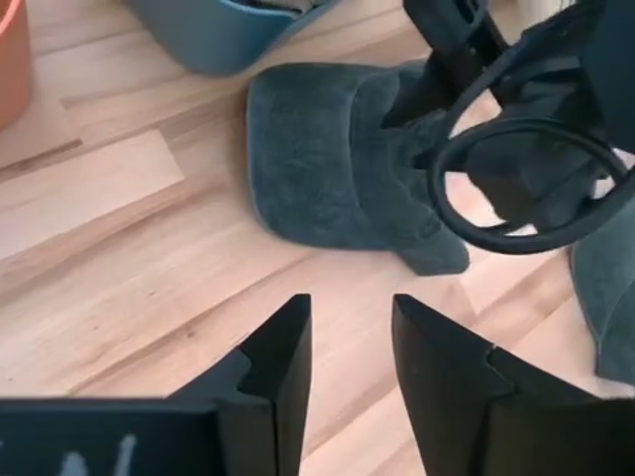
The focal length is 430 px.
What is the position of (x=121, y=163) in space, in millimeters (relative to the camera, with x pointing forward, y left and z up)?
(298, 138, 52)

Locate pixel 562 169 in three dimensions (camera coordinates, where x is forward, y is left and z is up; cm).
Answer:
(19.3, -11.1, 3.1)

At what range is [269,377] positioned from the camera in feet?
0.212

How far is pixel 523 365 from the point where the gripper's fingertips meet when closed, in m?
0.048

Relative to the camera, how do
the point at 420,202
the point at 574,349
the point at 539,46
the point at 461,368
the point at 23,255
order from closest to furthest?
the point at 461,368
the point at 539,46
the point at 23,255
the point at 420,202
the point at 574,349

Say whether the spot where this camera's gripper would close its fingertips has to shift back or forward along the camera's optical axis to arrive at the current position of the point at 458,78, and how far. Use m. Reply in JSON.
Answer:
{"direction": "forward", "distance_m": 0.119}

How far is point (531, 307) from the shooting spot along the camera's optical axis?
439 mm

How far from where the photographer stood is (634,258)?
1.485 ft

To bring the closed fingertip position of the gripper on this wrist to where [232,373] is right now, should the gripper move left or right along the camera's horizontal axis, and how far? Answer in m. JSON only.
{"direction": "left", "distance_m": 0.022}

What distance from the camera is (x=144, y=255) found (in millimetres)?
299

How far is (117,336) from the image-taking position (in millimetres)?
287

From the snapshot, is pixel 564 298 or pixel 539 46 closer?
pixel 539 46

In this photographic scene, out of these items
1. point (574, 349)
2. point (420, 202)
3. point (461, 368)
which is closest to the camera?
point (461, 368)

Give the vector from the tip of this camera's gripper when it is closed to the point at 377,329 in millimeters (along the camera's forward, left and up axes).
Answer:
(257, -42, -59)

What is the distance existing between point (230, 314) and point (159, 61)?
0.195 metres

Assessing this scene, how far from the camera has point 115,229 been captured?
0.293 meters

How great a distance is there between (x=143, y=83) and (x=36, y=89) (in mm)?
68

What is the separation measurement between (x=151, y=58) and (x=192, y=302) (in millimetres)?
181

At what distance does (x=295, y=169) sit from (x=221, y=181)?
5.9cm

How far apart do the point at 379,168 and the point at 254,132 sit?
9.3 cm

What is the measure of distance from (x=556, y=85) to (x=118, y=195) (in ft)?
0.890

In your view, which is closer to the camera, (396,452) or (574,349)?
(396,452)

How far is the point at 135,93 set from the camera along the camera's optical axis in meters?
0.307

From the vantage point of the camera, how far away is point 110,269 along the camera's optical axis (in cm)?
28.9

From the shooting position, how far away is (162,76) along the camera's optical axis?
31.5cm

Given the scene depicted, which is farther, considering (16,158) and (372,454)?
(372,454)

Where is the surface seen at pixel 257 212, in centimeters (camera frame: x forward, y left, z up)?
(31.5, 4.4, 1.9)
